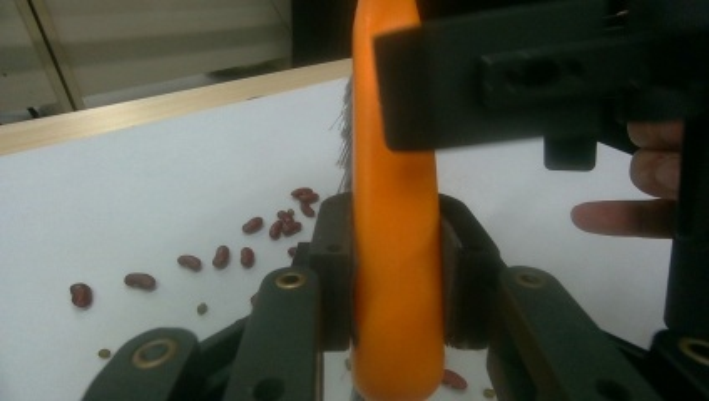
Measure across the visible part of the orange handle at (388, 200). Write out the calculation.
Physical size ≈ 2.1 cm
Endpoints: (353, 200), (437, 200)
Size in the image = 437 - 353 = 84 px
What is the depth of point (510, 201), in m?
0.310
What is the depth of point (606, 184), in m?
0.348
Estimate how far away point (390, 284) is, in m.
0.083
